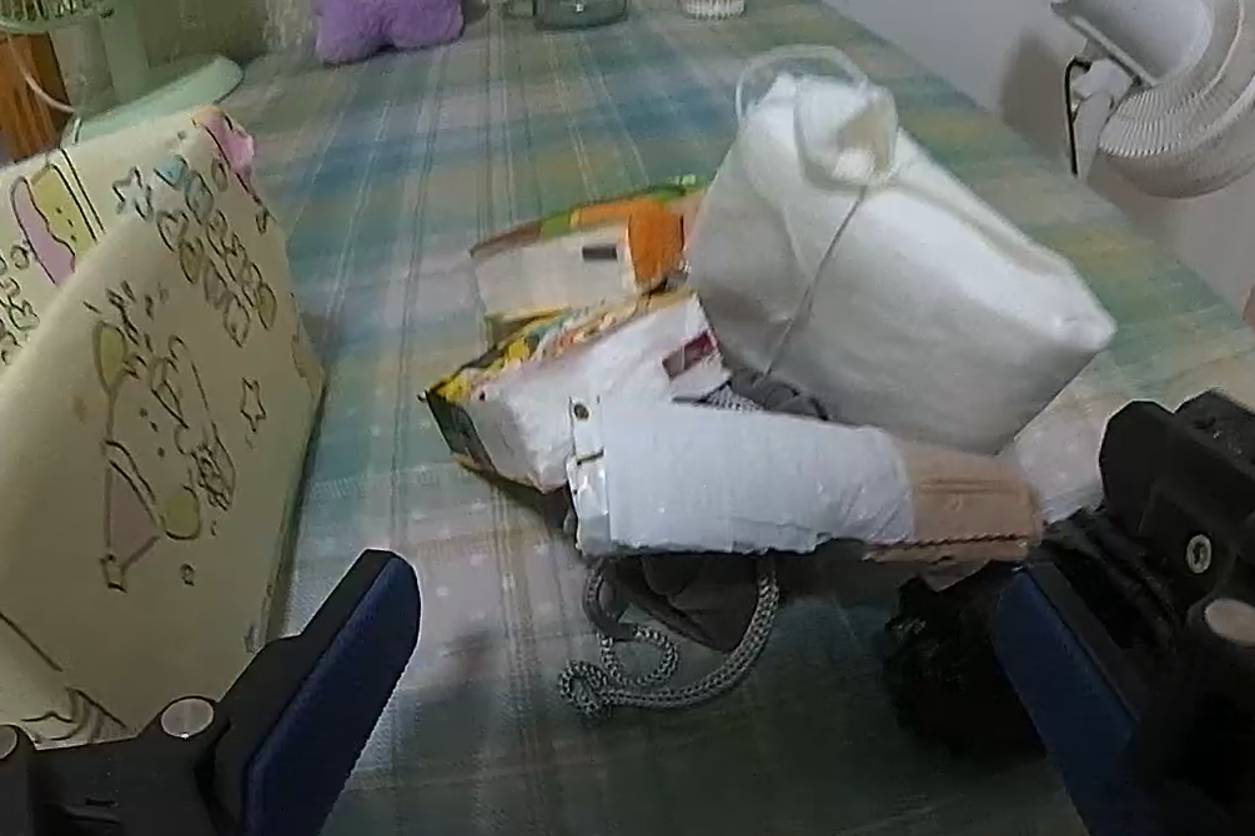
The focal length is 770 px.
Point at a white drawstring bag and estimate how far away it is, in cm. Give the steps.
Pixel: (851, 271)
Edge pixels: (729, 152), (1021, 427)
Size in pixels = √((1021 − 729)² + (427 − 152)²) = 401 px
Actual size ≈ 8.5 cm
Depth = focal length × actual size / size in pixels = 770 × 8.5 / 401 = 16.3 cm
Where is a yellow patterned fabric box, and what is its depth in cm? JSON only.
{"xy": [86, 580], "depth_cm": 8.5}
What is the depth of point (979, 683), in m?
0.13
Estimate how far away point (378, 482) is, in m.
0.20
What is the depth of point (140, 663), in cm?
9.5
